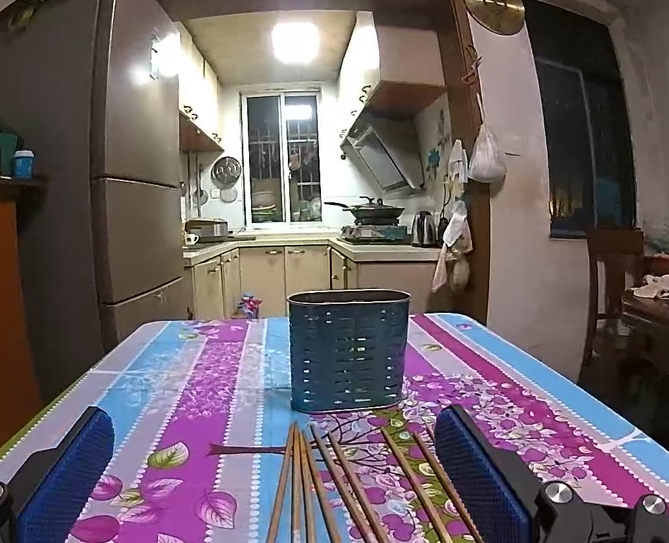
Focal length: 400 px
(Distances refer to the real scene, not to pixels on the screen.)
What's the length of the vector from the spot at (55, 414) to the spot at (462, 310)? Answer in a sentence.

It's about 178 cm.

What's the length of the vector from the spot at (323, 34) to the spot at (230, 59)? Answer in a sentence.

It's about 85 cm.

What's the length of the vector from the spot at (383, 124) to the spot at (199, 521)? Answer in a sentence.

It's about 253 cm.

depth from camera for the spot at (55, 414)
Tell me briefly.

40 cm.

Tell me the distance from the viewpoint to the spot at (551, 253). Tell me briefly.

Depth: 176 cm.

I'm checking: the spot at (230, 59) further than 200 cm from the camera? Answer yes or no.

yes

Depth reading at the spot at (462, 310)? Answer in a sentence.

It's roughly 189 cm from the lens.

